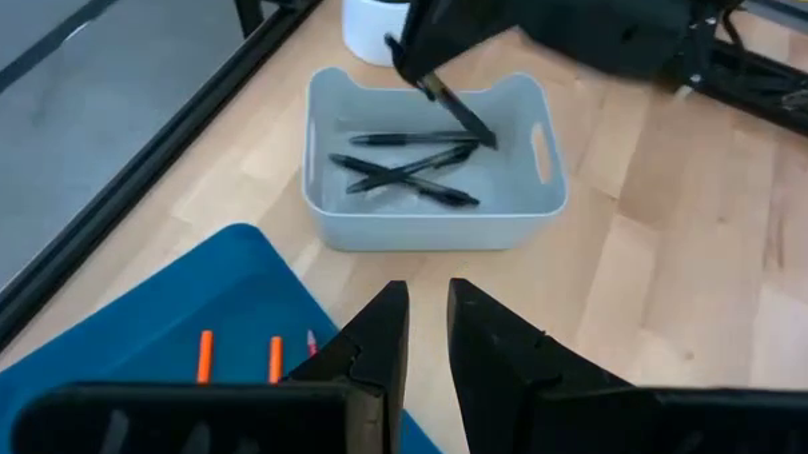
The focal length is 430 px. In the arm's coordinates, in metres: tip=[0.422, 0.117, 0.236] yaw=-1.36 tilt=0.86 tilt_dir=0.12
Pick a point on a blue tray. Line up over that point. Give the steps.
Blue tray: at (229, 290)
Where the gripper would land: (371, 407)
Offset right in the image ≈ -0.118 m
Offset up in the image ≈ 0.087 m
Image right, in the arm's axes = (cos(yaw), sin(yaw)) = (cos(-1.36), sin(-1.36)) = (0.209, -0.978)
Image up, in the arm's axes = (-sin(yaw), cos(yaw)) = (0.978, 0.209)
Move = offset right * image right + offset up * image up = -0.118 * (0.209, -0.978) + 0.087 * (0.978, 0.209) = (0.060, 0.134) m
Goal = tip + move = (0.422, 0.117) + (0.060, 0.134) = (0.482, 0.251) m
Length of the move = sqrt(0.060^2 + 0.134^2) = 0.147 m
Lined up before the move (within 0.02 m)? 0.147 >= 0.02, so no
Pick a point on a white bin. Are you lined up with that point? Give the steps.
White bin: at (386, 219)
Where the gripper would land: (371, 407)
Offset right in the image ≈ 0.005 m
Offset up in the image ≈ 0.118 m
Image right, in the arm's axes = (cos(yaw), sin(yaw)) = (cos(-1.36), sin(-1.36)) = (0.209, -0.978)
Image up, in the arm's axes = (-sin(yaw), cos(yaw)) = (0.978, 0.209)
Move = offset right * image right + offset up * image up = 0.005 * (0.209, -0.978) + 0.118 * (0.978, 0.209) = (0.116, 0.020) m
Goal = tip + move = (0.422, 0.117) + (0.116, 0.020) = (0.538, 0.137) m
Length of the move = sqrt(0.116^2 + 0.020^2) = 0.118 m
Lined up (within 0.02 m)? 0.118 >= 0.02, so no
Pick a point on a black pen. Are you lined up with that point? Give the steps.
Black pen: at (448, 195)
Where the gripper would land: (371, 407)
Offset right in the image ≈ 0.066 m
Offset up in the image ≈ 0.180 m
Image right, in the arm's axes = (cos(yaw), sin(yaw)) = (cos(-1.36), sin(-1.36)) = (0.209, -0.978)
Image up, in the arm's axes = (-sin(yaw), cos(yaw)) = (0.978, 0.209)
Move = offset right * image right + offset up * image up = 0.066 * (0.209, -0.978) + 0.180 * (0.978, 0.209) = (0.190, -0.027) m
Goal = tip + move = (0.422, 0.117) + (0.190, -0.027) = (0.612, 0.090) m
Length of the move = sqrt(0.190^2 + (-0.027)^2) = 0.192 m
Lined up (within 0.02 m)? 0.192 >= 0.02, so no
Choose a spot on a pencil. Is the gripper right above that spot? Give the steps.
Pencil: at (205, 359)
Where the gripper would land: (371, 407)
Offset right in the image ≈ -0.125 m
Offset up in the image ≈ 0.031 m
Image right, in the arm's axes = (cos(yaw), sin(yaw)) = (cos(-1.36), sin(-1.36)) = (0.209, -0.978)
Image up, in the arm's axes = (-sin(yaw), cos(yaw)) = (0.978, 0.209)
Move = offset right * image right + offset up * image up = -0.125 * (0.209, -0.978) + 0.031 * (0.978, 0.209) = (0.004, 0.129) m
Goal = tip + move = (0.422, 0.117) + (0.004, 0.129) = (0.426, 0.246) m
Length of the move = sqrt(0.004^2 + 0.129^2) = 0.129 m
Lined up (within 0.02 m)? 0.129 >= 0.02, so no
